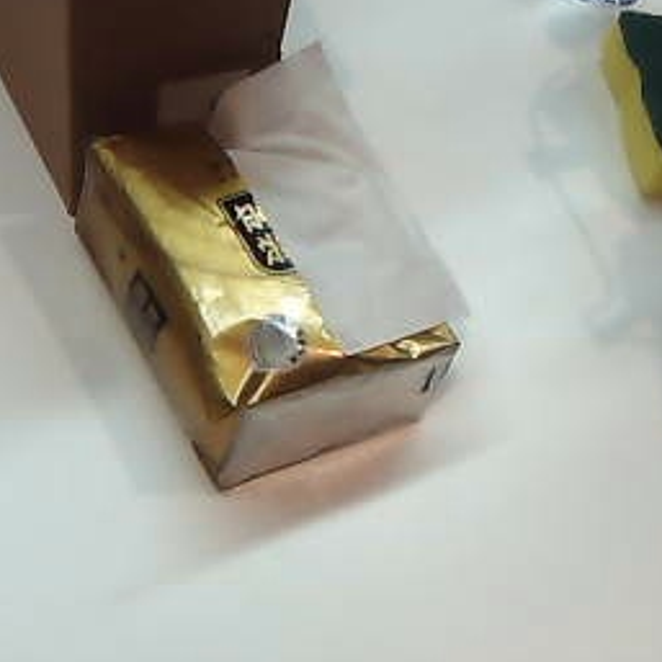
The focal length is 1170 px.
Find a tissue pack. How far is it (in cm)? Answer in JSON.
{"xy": [264, 379], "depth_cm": 42.3}
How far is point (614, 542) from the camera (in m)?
0.501
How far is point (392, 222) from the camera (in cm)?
47.9
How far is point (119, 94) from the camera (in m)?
0.456
